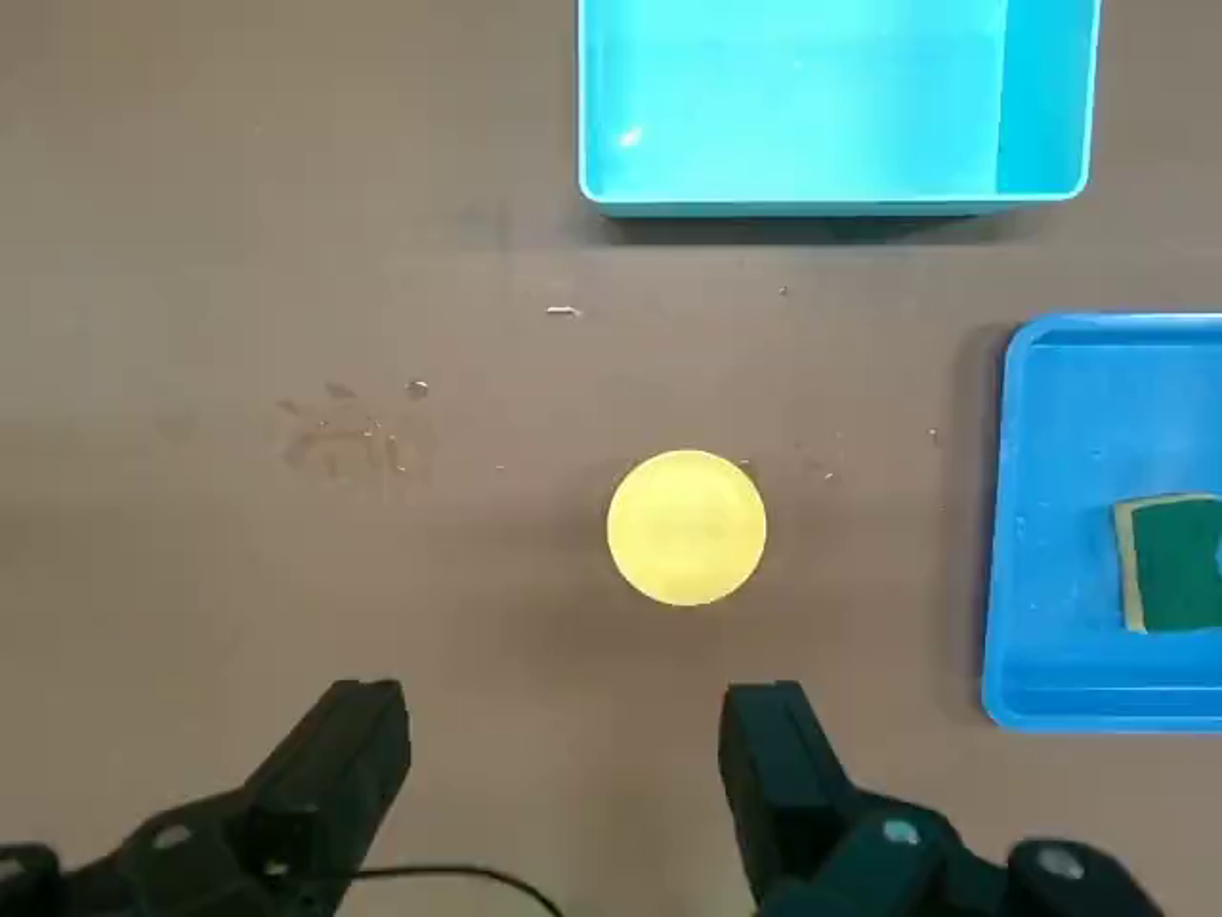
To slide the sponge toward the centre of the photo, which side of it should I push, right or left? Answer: right
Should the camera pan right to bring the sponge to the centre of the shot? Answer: yes
